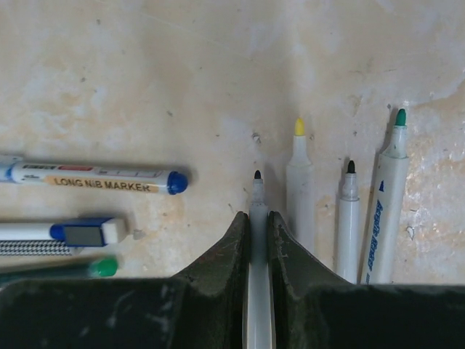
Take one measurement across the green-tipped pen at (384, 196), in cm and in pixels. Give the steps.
True size: about 1.2 cm
Edges: (373, 194), (402, 199)
Size in pixels = sqrt((402 - 373)^2 + (199 - 194)^2) = 29 px
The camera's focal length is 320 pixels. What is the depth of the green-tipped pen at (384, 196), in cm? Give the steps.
Distance from the camera = focal length * true size / size in pixels = 320 * 1.2 / 29 = 13.2 cm
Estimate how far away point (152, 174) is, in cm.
15.0
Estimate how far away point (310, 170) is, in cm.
14.5
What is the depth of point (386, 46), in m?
0.13
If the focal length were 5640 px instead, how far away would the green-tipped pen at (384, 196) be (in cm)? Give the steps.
Distance from the camera = focal length * true size / size in pixels = 5640 * 1.2 / 29 = 233.4 cm
